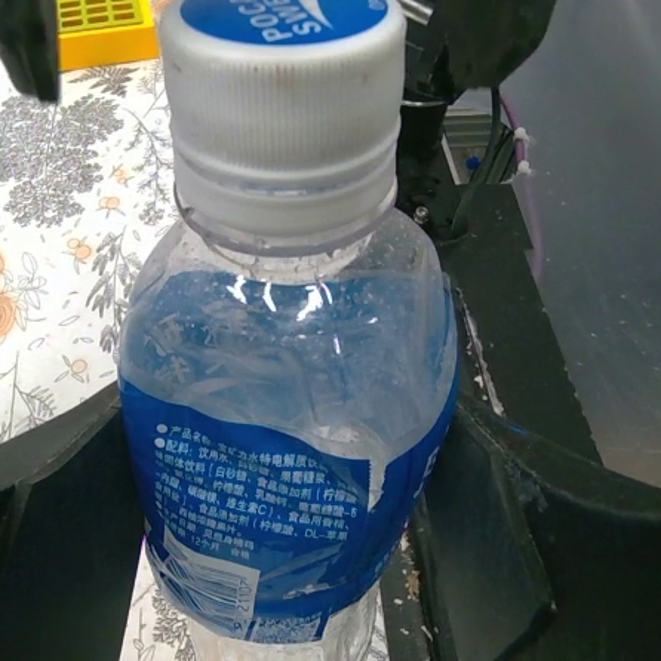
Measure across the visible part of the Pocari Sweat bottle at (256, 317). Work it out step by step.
True span ≈ 5.7 cm
Opposite edges: (128, 317), (452, 317)
Span in the image = 452 - 128 = 324 px
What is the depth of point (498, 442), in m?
0.09
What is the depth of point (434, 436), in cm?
9.8
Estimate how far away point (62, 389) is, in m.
0.35
